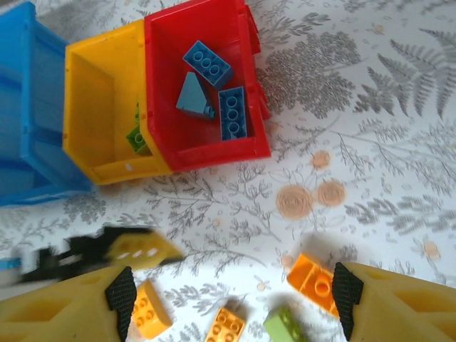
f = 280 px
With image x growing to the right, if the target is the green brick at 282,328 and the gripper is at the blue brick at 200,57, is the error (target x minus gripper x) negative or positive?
positive
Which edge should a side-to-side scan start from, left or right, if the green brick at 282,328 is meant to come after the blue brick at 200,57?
left
